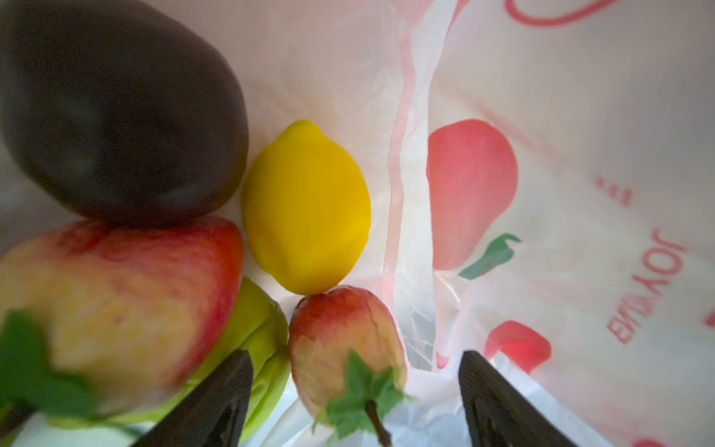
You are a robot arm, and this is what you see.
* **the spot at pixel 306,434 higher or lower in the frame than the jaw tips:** lower
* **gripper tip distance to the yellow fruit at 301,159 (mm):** 81
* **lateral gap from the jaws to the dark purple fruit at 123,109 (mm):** left by 55
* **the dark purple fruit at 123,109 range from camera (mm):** 59
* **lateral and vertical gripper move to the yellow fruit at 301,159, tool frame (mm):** left by 24 / up by 62
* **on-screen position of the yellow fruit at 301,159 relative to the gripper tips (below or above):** above
